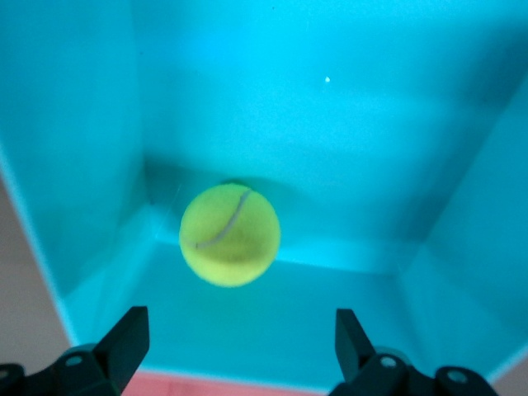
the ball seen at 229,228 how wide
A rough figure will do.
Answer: 6cm
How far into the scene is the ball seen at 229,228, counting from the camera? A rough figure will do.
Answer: 19cm
